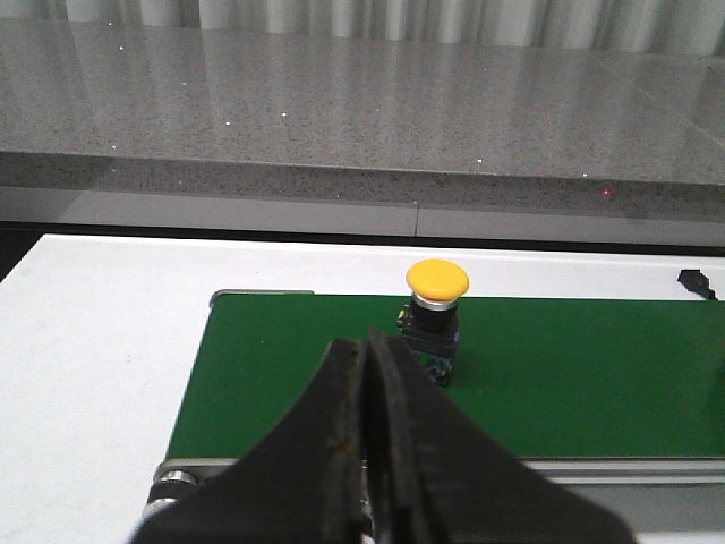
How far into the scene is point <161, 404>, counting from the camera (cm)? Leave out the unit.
42.6
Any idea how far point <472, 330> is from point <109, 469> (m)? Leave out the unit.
0.269
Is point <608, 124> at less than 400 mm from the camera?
No.
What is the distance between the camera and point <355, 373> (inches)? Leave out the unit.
4.0
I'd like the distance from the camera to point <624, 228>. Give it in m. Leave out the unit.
0.628
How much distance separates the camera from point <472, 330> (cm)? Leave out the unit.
41.2
